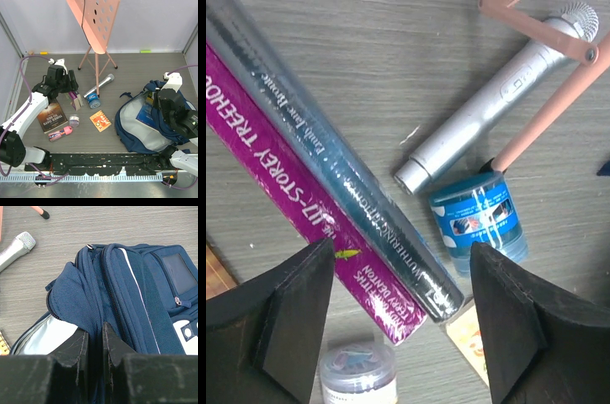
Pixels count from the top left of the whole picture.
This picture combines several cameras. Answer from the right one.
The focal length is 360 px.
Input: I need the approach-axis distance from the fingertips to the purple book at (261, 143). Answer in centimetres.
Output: The gripper's remaining advance to be level with the purple book at (261, 143) is 4.6 cm.
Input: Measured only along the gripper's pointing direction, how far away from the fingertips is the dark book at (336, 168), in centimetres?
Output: Moving straight along its axis, the tool tip reaches the level of the dark book at (336, 168) after 3.0 cm.
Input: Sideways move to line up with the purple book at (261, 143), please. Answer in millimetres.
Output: To be in line with the purple book at (261, 143), the fingertips should slide 64 mm left.
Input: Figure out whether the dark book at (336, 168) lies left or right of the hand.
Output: Relative to the end effector, the dark book at (336, 168) falls on the left.
